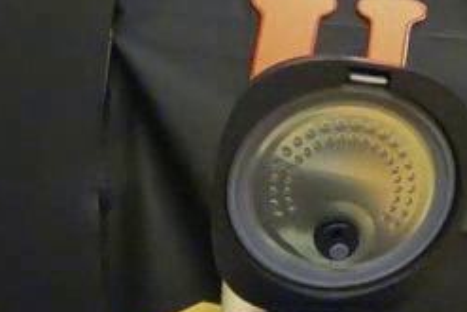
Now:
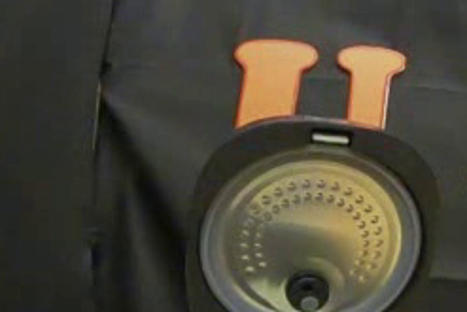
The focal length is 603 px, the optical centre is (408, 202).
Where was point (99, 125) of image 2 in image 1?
[111, 70]
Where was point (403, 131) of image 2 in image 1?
[435, 76]
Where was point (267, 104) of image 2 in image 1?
[286, 50]
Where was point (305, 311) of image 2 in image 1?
[333, 259]
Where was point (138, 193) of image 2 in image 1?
[151, 139]
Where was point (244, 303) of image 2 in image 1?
[271, 250]
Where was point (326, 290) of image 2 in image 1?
[356, 237]
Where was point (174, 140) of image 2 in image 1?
[189, 86]
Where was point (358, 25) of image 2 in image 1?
out of view
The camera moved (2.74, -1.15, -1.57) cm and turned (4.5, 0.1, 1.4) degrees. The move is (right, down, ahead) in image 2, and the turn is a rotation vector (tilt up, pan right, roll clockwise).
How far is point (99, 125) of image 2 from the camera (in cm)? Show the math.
In image 1: (111, 70)
Lens distortion: too large to triangulate
Estimated depth ≈ 101.9 cm
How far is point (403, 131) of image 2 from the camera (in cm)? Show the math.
In image 1: (435, 76)
Lens distortion: too large to triangulate
Estimated depth ≈ 100.1 cm
